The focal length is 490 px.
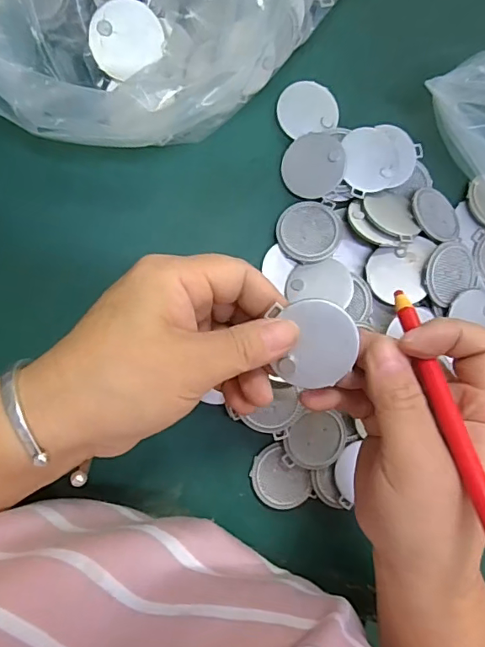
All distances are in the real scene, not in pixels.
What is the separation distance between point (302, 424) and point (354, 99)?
0.712 feet

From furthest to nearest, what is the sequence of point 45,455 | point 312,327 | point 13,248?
1. point 13,248
2. point 312,327
3. point 45,455

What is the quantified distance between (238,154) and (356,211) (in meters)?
0.084

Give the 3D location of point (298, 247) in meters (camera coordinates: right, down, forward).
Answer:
(0.036, -0.049, 0.313)

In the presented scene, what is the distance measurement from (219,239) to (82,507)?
6.80 inches

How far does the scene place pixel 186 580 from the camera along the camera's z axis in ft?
0.741

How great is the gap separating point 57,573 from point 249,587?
0.300 ft

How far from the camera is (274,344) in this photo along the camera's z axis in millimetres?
212

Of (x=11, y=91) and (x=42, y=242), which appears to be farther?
(x=42, y=242)

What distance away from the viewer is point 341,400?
0.244 metres

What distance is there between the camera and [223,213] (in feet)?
1.032

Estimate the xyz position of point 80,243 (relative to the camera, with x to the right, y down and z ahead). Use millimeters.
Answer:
(-101, -50, 307)

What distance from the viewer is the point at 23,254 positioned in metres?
0.303

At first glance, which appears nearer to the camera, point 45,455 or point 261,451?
point 45,455

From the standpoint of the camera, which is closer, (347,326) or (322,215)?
(347,326)

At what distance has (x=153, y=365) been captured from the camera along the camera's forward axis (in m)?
0.180

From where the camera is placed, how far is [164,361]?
0.181 metres

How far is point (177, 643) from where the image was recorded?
18.9 centimetres

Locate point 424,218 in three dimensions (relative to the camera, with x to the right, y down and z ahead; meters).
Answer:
(0.117, -0.067, 0.314)

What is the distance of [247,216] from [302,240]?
0.127 ft

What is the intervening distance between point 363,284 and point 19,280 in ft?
0.700

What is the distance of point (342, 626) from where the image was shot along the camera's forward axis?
8.66 inches

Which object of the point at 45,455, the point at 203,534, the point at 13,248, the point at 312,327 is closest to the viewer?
the point at 45,455
